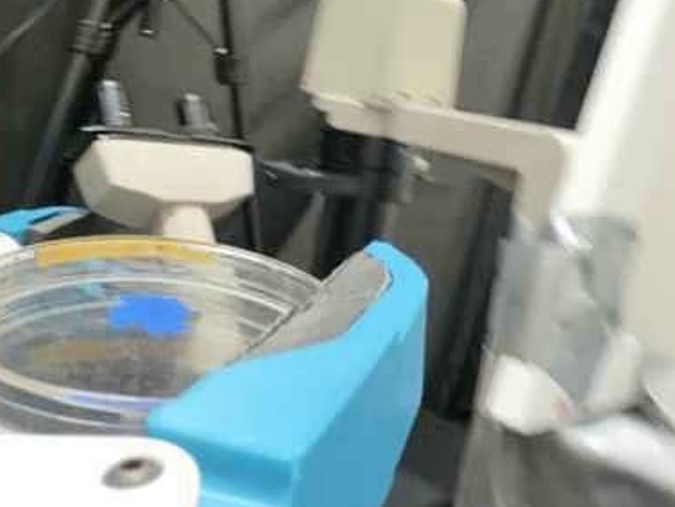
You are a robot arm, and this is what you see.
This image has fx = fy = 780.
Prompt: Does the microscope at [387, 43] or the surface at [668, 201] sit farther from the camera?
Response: The surface at [668, 201]

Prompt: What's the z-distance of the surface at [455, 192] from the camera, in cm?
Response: 120.5 centimetres

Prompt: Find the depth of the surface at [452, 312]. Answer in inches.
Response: 50.8 inches

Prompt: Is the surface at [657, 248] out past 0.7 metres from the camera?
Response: Yes

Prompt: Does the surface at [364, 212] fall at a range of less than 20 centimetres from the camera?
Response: No

